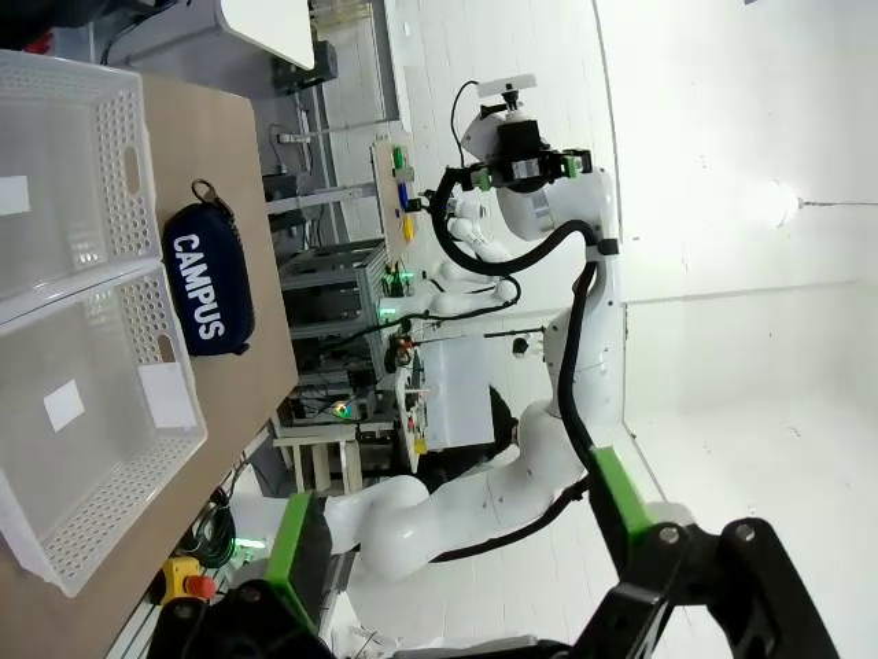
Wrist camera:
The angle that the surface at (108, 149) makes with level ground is 84 degrees.
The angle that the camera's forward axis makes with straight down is 85 degrees.
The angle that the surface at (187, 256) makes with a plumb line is 20 degrees.
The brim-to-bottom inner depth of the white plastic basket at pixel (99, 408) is 70 millimetres.
